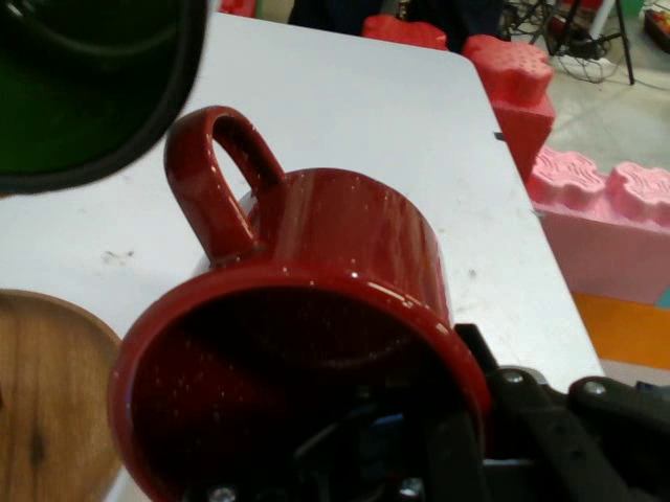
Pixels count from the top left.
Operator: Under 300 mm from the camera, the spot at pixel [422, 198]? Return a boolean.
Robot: False
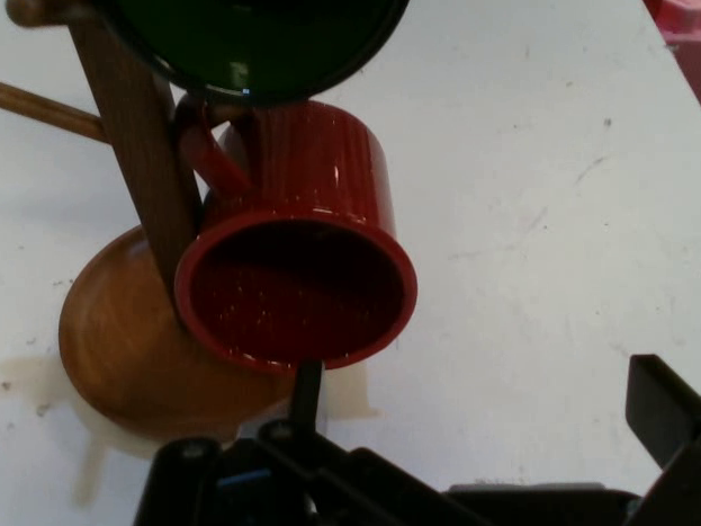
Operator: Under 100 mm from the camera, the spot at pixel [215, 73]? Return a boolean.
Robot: False
